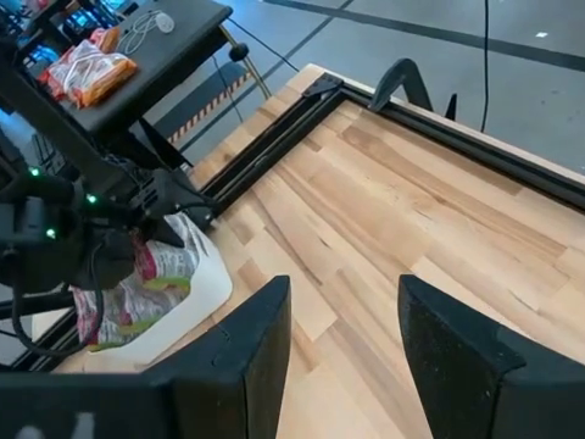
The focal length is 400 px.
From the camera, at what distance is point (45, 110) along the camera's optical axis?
1.636ft

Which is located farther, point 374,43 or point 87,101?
point 374,43

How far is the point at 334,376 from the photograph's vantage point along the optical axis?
16.37 inches

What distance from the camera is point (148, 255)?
0.46 m

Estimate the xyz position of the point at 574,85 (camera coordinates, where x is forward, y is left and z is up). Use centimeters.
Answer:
(144.4, -107.5, 50.8)

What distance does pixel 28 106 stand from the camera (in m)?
0.49

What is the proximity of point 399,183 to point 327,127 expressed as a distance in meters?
0.20

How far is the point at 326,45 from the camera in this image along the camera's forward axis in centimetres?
262.7

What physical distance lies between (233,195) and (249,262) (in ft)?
0.49

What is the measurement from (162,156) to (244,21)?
9.027ft

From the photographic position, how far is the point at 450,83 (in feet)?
5.95

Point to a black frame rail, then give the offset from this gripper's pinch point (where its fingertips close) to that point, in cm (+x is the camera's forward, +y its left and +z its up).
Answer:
(494, 155), offset (34.5, -22.3, 9.5)

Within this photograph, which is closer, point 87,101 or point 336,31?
point 87,101

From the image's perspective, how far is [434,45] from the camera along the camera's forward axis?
2.04m

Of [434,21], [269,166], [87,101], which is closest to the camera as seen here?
[269,166]

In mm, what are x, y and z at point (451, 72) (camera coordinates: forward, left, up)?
(1856, -764, 704)

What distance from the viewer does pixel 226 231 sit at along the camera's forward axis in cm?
64.7

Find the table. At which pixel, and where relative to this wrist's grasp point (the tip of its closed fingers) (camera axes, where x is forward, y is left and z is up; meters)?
(436, 207), offset (0.361, -0.159, 0.033)

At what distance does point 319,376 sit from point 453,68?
1.84 metres
